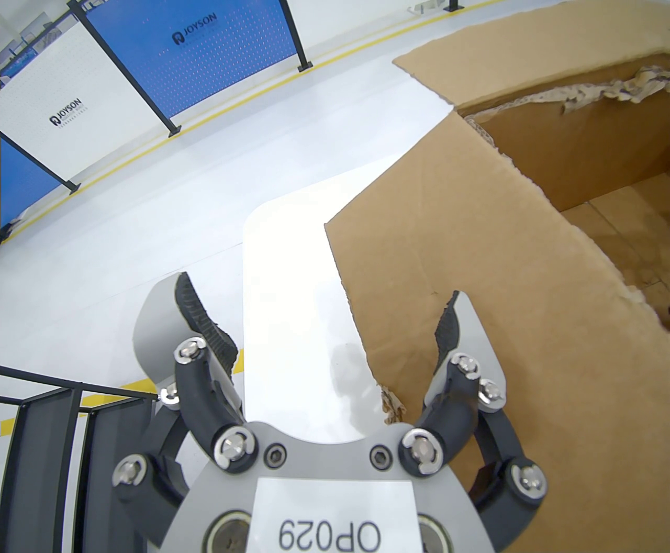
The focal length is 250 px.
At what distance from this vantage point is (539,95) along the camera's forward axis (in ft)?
0.499

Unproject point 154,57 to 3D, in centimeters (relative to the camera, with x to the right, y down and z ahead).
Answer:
(-141.5, -187.0, 191.0)

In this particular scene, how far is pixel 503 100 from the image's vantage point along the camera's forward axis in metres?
0.153

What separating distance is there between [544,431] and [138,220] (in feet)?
7.537

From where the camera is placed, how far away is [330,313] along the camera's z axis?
0.290 m

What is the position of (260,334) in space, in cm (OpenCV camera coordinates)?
(-7.7, 6.2, 30.3)

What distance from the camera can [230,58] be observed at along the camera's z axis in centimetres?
204.4

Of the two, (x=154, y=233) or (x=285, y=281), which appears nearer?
(x=285, y=281)

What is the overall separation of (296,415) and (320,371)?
0.049 m

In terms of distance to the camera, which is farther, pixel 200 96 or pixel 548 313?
pixel 200 96

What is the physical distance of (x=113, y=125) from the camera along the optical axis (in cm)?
223.5

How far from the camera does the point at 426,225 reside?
0.149 metres

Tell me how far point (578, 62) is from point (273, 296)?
33.8 centimetres

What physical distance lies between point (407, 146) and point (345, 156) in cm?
34.4

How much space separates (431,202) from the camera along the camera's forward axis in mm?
151

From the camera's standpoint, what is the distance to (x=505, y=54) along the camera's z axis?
165 millimetres

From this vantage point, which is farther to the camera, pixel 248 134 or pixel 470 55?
pixel 248 134

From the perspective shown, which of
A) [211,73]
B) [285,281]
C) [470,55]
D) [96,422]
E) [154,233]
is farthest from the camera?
[211,73]

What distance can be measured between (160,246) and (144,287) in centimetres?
29.3

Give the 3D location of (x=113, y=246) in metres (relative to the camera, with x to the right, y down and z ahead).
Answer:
(-1.516, -0.261, 1.733)

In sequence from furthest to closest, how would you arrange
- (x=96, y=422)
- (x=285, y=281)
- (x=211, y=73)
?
(x=211, y=73), (x=96, y=422), (x=285, y=281)

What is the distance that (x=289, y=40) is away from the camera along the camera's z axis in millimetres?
2037

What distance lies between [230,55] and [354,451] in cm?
290.7
